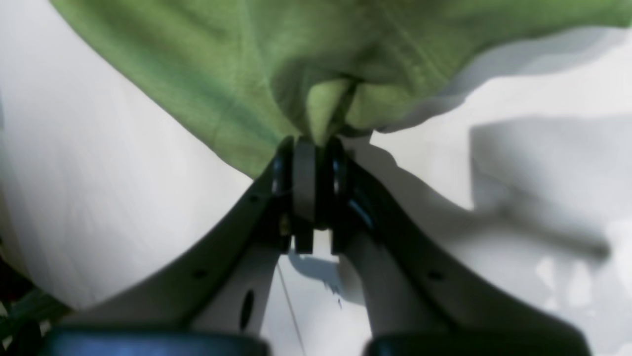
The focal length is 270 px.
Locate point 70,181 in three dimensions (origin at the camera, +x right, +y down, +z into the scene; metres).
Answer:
(-0.270, 0.003, 0.294)

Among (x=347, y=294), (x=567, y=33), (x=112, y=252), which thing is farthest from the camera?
(x=112, y=252)

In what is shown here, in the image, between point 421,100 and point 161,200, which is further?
point 161,200

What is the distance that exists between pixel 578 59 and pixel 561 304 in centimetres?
8.0

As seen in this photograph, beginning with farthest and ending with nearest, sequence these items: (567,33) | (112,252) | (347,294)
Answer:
(112,252) > (347,294) > (567,33)

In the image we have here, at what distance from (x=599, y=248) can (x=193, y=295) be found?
0.381 feet

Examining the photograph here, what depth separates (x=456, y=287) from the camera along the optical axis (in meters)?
0.053

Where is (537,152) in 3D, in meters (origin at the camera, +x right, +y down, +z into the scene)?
(0.069, -0.008, 0.084)

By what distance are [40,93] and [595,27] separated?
1.337 feet

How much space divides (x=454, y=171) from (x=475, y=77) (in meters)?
0.032

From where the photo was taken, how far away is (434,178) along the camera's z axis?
10.1cm

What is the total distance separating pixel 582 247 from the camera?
0.085 metres

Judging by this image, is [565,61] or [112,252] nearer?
[565,61]

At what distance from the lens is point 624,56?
0.069 metres

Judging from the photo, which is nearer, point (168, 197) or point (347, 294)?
point (347, 294)

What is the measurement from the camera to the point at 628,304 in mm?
83

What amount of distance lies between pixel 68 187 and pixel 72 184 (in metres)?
0.015

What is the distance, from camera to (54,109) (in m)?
0.263

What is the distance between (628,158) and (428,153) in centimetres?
5.3

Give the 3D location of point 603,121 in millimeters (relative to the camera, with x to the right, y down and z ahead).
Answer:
(81, -16, 75)

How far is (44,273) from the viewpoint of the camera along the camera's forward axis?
50.0 cm

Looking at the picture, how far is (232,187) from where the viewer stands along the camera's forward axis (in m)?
0.157

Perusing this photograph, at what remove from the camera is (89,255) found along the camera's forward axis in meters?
0.333
